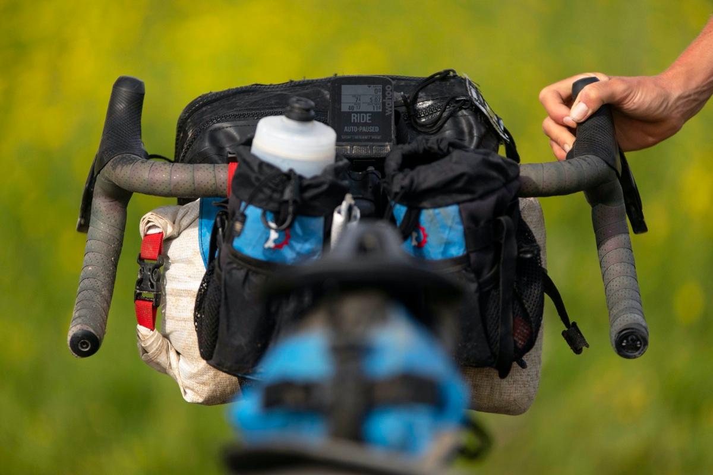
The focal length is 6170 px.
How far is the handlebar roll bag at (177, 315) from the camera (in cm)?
589.8
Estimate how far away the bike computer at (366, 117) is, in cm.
585.7
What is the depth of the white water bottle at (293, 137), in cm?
563.6
